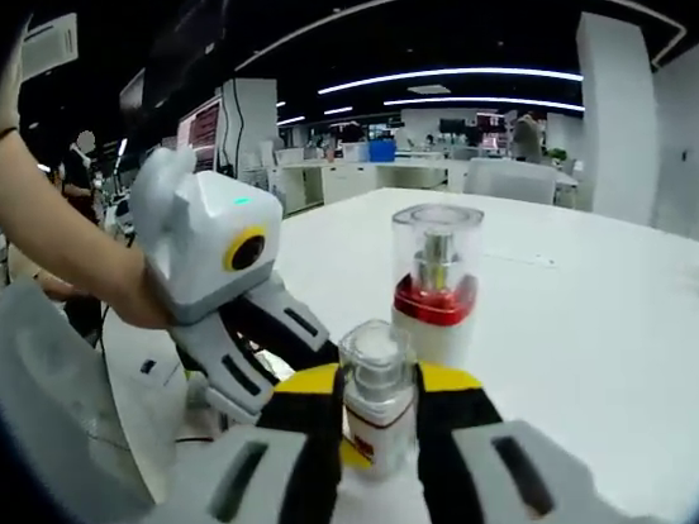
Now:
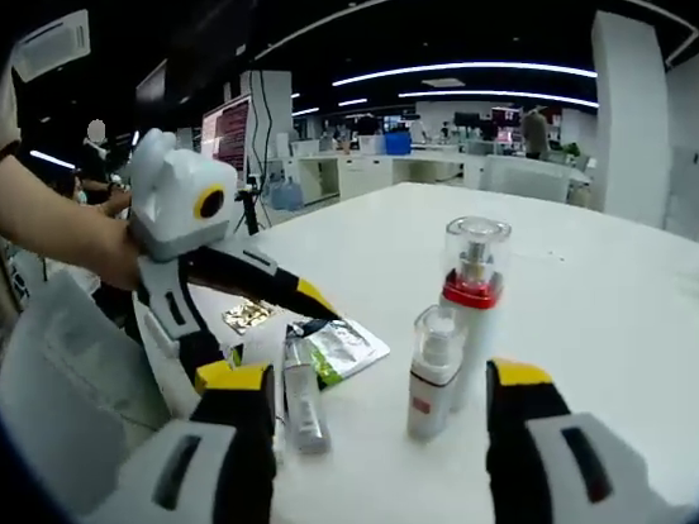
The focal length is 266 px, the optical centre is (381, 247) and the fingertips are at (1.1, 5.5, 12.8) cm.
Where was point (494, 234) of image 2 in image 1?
[459, 223]
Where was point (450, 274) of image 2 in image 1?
[403, 280]
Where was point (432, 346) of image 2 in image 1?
[366, 377]
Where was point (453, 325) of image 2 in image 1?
[398, 350]
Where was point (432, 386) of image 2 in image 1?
[373, 427]
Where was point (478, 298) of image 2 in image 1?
[441, 311]
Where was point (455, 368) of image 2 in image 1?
[404, 403]
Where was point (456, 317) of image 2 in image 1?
[407, 338]
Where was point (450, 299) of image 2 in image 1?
[406, 313]
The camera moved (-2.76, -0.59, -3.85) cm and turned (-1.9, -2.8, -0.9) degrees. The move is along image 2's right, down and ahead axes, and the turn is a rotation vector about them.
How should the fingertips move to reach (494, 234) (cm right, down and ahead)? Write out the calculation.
Match in image 1: (459, 223)
Lens distortion: too large to triangulate
Depth ≈ 15.0 cm
Right of the camera ≈ 6.8 cm
Down from the camera ≈ -0.7 cm
From the fingertips = (right, down, depth) - fingertips = (6.8, -0.7, 15.0) - (1.1, 5.5, 12.8) = (5.7, -6.2, 2.2) cm
Between the fingers? no
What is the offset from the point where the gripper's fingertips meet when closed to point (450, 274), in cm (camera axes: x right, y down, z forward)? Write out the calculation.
Match in image 1: (403, 280)
Lens distortion: small
Without the rotation = (403, 280) rotated by (1.9, 2.8, 0.9) degrees = (416, 272)
Shift in x = 416 - 450 = -34 px
Pixels from centre = 416 - 381 = 35 px
Depth = (focal length * move right - pixels from centre * move ahead) / shift = (266 * (-2.76) - 35 * (-3.85)) / (-34) = (-734.16 - (-134.75)) / (-34) = -599.41 / (-34) = 17.6 cm
Right of the camera = (x - centre x) * depth / focal length = (450 - 381) * 17.6 / 266 = 4.6 cm
Down from the camera = (y - centre y) * depth / focal length = (274 - 247) * 17.6 / 266 = 1.8 cm
From the fingertips = (right, down, depth) - fingertips = (4.6, 1.8, 17.6) - (1.1, 5.5, 12.8) = (3.5, -3.7, 4.8) cm
Between the fingers? no
